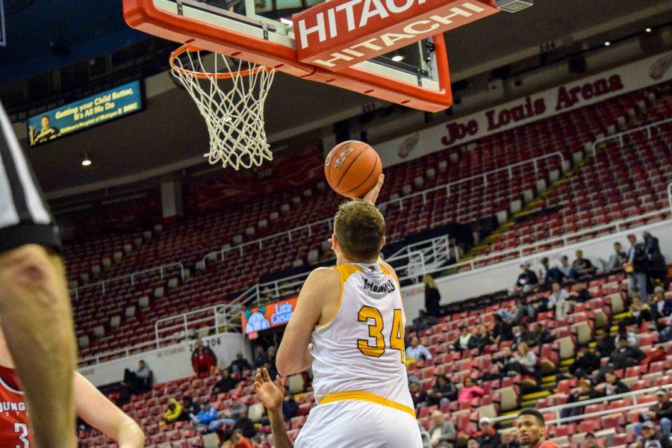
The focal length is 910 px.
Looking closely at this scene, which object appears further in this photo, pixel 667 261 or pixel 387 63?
pixel 667 261

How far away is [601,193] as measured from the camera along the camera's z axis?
18.7m

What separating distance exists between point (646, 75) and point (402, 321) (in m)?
21.1

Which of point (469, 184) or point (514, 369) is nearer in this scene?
point (514, 369)

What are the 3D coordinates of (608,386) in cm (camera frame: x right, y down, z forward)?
(346, 206, 1157)

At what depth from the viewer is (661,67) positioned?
2248 cm

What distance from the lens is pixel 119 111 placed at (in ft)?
74.1

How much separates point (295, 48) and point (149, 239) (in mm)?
22435

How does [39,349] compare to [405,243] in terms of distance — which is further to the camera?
[405,243]

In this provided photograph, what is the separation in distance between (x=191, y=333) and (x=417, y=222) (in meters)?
5.90

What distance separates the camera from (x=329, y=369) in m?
3.21

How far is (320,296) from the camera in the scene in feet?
10.5

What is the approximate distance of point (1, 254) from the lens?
3.66 ft

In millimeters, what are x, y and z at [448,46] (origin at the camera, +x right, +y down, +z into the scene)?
(2724, -4299, 22156)

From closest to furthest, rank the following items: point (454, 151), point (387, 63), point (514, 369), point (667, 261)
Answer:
1. point (387, 63)
2. point (514, 369)
3. point (667, 261)
4. point (454, 151)

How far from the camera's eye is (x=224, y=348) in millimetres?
20234

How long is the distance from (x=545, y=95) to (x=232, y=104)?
1588cm

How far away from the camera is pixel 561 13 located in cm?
2148

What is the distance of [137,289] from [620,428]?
1687 centimetres

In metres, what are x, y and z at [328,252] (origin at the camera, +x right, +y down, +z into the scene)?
(-0.20, 0.70, 22.78)

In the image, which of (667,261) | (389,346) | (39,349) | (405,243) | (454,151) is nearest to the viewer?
(39,349)

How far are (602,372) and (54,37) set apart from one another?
19371mm

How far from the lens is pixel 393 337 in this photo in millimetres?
3322
